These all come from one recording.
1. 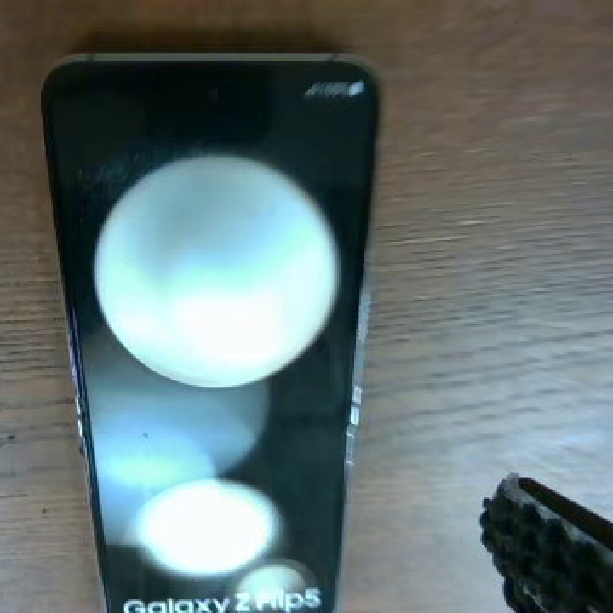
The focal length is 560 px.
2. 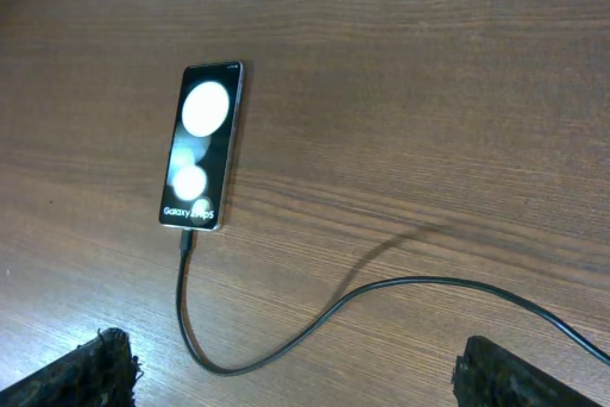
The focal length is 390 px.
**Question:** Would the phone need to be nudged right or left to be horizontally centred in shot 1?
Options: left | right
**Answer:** right

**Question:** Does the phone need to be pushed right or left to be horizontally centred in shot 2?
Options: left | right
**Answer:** right

